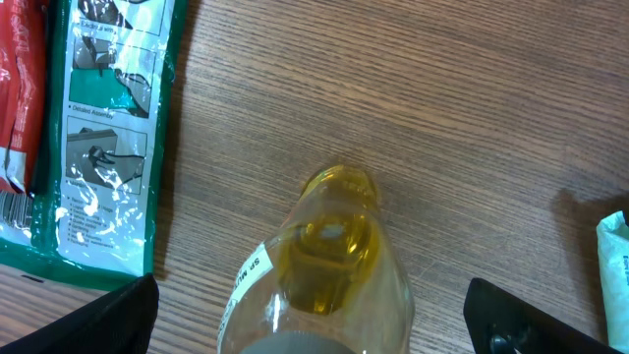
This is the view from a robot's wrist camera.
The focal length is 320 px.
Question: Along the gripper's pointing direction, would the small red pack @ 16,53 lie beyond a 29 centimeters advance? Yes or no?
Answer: No.

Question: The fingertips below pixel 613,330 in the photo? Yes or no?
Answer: No.

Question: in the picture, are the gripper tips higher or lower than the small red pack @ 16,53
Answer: Lower.

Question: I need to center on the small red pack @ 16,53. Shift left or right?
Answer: left

